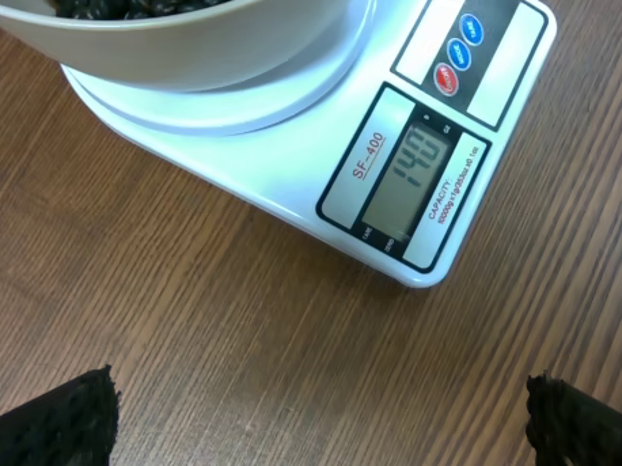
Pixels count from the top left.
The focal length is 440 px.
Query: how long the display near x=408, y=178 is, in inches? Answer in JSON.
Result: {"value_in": 2.0}
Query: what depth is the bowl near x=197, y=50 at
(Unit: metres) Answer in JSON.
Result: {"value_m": 0.118}
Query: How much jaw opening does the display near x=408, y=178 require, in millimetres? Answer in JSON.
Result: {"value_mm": 20}
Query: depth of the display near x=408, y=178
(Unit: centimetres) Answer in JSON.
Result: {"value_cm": 18.8}
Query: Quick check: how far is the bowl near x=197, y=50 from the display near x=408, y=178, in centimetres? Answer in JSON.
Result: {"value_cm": 10.1}
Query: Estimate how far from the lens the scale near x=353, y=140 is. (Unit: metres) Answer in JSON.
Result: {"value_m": 0.187}
